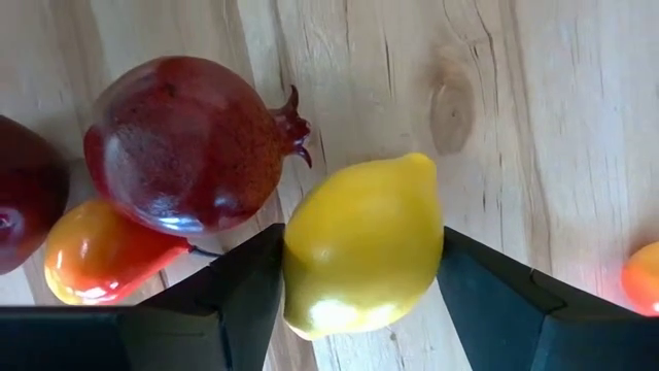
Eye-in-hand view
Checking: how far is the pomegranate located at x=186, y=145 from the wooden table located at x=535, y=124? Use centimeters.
My estimate is 11.8 cm.
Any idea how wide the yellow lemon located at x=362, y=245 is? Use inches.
Maybe 1.7 in.
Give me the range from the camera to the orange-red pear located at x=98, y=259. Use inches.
The orange-red pear located at x=98, y=259 sits about 3.4 in away.
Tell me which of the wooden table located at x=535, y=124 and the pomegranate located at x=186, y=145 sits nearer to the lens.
The pomegranate, it seems.
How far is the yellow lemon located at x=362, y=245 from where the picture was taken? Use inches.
Around 3.2 in.
